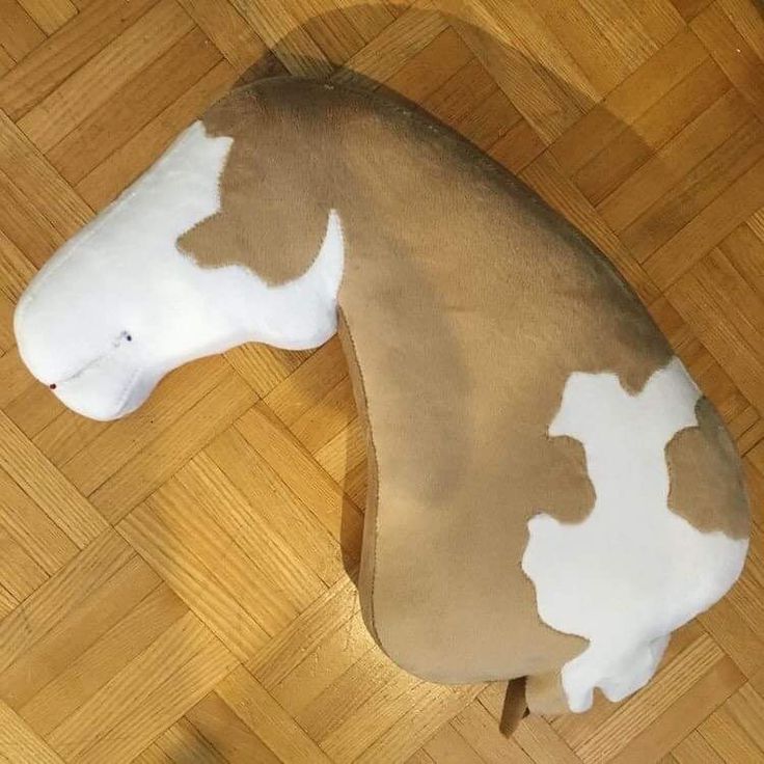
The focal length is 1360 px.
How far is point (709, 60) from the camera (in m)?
0.820
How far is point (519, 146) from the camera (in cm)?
81.6
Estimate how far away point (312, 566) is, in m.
0.822
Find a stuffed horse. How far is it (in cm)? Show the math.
Location: (445, 380)
Opposite edges: (160, 162), (705, 608)
Apparent size = √((705 − 160)² + (608 − 162)²) = 704 px
Real size ≈ 39.0 cm
Distance from the camera = focal length × real size ÷ apparent size = 1360 × 39.0 ÷ 704 = 75.3 cm
